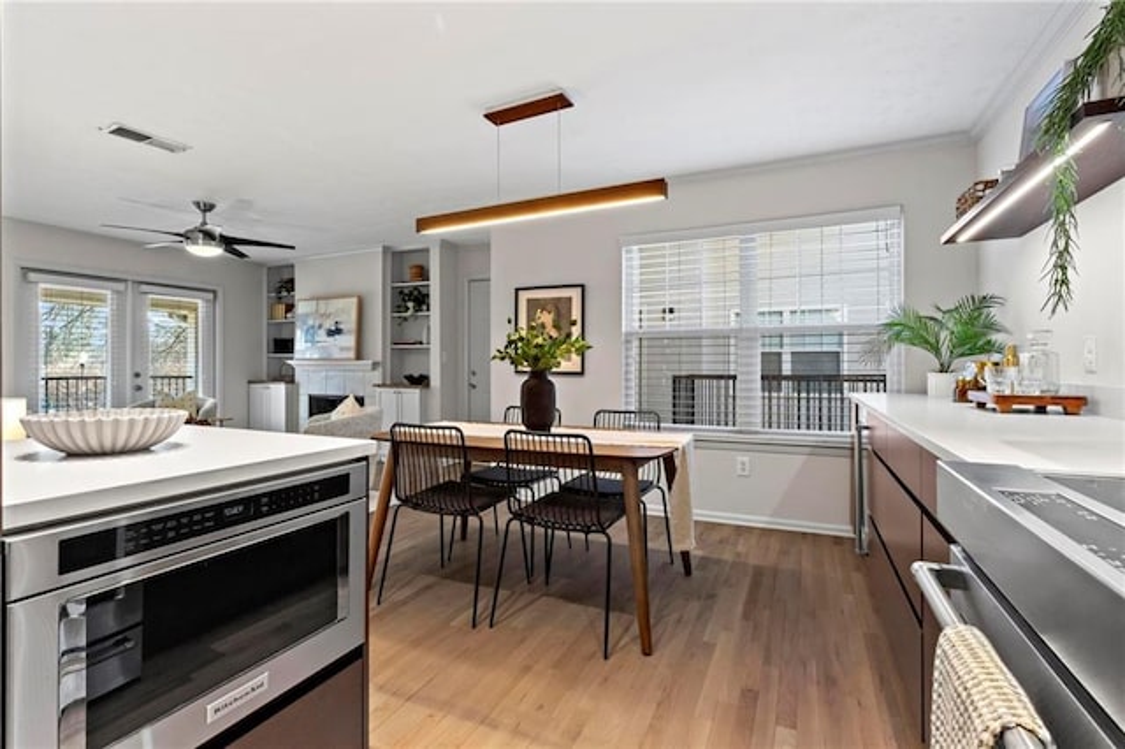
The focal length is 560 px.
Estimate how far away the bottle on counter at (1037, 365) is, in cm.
222.9
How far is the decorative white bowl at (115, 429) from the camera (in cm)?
119.0
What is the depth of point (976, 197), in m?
2.42
